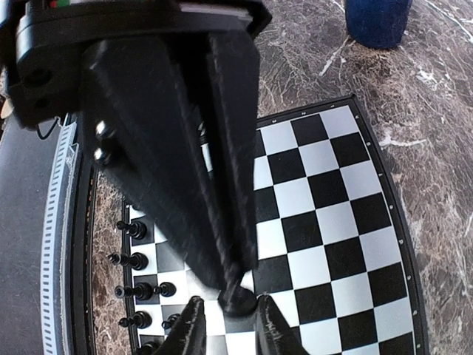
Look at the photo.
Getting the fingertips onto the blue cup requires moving 170 mm right, 160 mm up and 217 mm forward.
